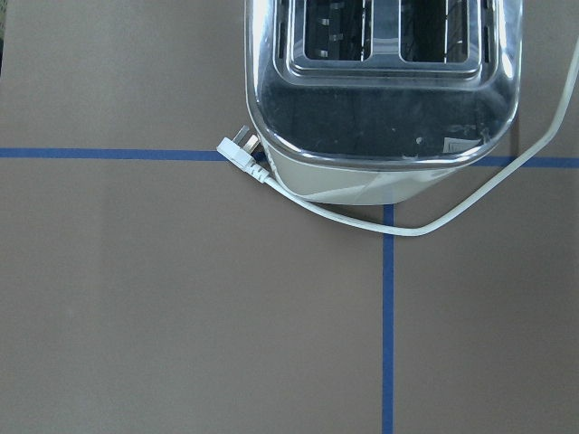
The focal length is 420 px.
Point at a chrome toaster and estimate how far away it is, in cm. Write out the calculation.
Location: (384, 81)
Opposite edges: (247, 102), (517, 102)
Size in pixels = 517 - 247 = 270 px
Physical size ~ 14.4 cm
Distance = focal length * physical size / size in pixels = 420 * 14.4 / 270 = 22.4 cm
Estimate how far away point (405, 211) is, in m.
0.397
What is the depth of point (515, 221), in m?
0.394
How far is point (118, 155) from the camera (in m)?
0.412
